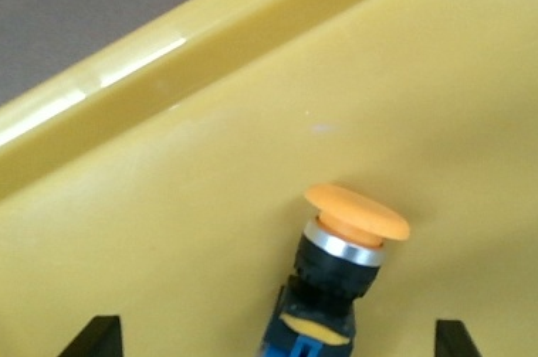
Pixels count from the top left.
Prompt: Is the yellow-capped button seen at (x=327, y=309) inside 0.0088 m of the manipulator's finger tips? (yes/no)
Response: No

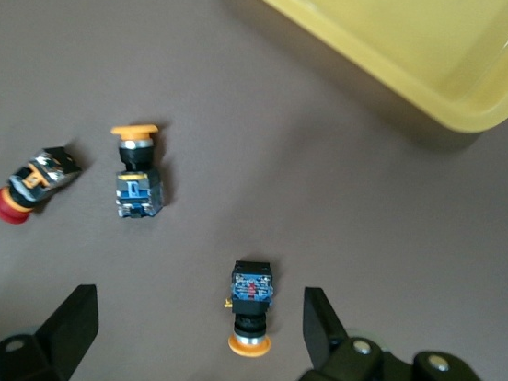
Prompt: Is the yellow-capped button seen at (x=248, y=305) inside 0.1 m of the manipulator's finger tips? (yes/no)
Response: No

